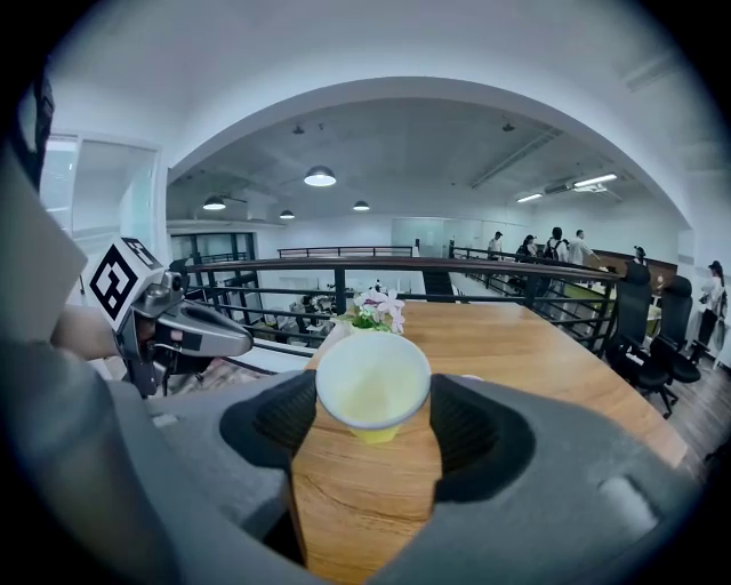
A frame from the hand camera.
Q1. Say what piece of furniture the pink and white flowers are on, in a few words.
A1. On the wooden table

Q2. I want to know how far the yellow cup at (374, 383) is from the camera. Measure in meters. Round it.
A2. roughly 0.1 meters

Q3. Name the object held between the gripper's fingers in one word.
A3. Cup

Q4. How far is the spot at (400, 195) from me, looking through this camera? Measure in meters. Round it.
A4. roughly 5.2 meters

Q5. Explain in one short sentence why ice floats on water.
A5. Ice floats because it is less dense than liquid water.

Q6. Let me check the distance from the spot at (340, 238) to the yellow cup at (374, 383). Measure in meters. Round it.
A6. roughly 6.4 meters

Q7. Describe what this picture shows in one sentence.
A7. A fisheye view shows a gripper holding a cup over a wooden table with flowers, beside a railing in an office with people in the background.

